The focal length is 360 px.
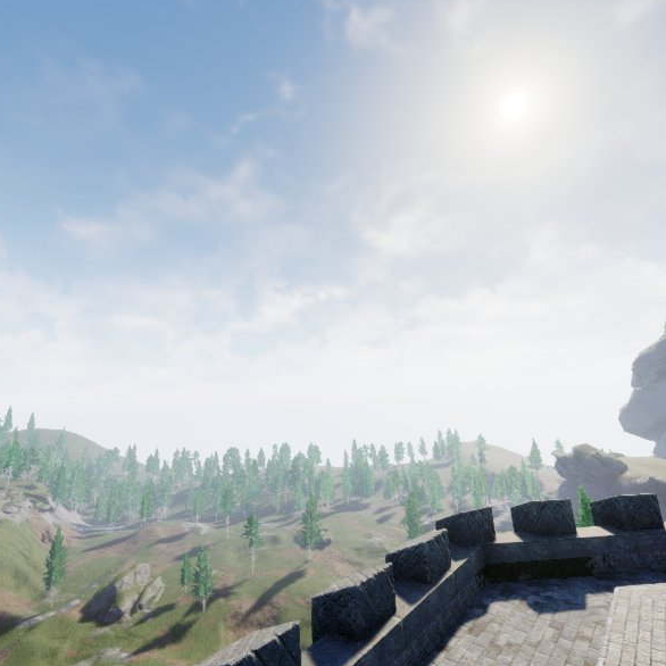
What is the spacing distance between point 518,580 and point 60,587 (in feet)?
324

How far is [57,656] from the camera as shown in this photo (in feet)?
174

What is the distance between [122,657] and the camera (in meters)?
52.9

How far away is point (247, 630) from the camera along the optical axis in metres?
63.0

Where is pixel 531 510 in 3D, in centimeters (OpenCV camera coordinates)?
(642, 580, 1228)

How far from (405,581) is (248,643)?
4.90m

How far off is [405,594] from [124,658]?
67799 mm

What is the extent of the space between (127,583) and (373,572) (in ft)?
272

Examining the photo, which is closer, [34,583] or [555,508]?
[555,508]

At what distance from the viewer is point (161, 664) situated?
170 feet

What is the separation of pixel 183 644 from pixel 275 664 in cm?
7153

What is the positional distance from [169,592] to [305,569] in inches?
1073

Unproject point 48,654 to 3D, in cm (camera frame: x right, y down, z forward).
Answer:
(-4164, 4679, 5302)

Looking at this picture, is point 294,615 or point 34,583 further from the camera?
point 34,583

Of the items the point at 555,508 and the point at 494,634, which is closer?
the point at 494,634

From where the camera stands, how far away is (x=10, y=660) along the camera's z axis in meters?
51.7

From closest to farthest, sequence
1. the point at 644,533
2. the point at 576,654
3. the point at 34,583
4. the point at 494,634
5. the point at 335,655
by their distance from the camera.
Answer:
the point at 335,655, the point at 576,654, the point at 494,634, the point at 644,533, the point at 34,583

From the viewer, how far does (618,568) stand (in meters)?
11.8

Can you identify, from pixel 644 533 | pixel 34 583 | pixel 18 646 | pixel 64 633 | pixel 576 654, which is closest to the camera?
pixel 576 654

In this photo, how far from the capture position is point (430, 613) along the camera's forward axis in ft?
27.9

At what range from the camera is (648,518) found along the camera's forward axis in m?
12.5

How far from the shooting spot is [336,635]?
23.4ft

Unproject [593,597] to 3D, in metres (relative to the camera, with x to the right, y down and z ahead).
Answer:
(7.07, 7.20, 10.39)
